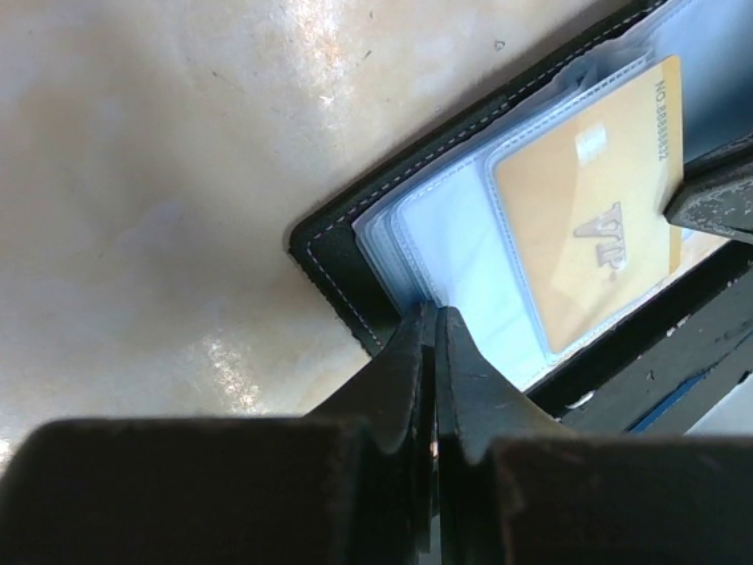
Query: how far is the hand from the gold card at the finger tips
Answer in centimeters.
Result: Something like 5.4 cm.
